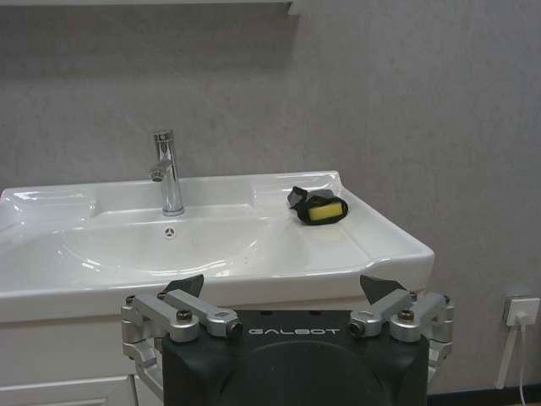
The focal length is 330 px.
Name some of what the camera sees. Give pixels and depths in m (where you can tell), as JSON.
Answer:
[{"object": "tap", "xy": [166, 172]}, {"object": "towel", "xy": [318, 207], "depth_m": 0.646}]

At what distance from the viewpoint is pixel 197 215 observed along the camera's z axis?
0.748 metres

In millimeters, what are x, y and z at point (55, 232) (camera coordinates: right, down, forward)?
(-436, 56, 679)

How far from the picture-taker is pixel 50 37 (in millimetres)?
711

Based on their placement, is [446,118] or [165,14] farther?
[446,118]

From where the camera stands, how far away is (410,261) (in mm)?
404

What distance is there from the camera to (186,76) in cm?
75.5

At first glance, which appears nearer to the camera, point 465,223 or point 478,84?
point 478,84

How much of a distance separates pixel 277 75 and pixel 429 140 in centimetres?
42.2

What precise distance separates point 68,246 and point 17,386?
0.316m

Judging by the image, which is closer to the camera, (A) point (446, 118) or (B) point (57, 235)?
(B) point (57, 235)

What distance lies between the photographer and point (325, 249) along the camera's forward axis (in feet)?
1.779

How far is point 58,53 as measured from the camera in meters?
0.721

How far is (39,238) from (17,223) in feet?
0.403

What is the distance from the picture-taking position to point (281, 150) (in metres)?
0.820

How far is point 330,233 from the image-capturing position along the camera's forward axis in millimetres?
613

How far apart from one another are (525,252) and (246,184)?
32.64 inches

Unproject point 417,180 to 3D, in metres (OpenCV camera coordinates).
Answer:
(0.398, -0.065, 0.868)
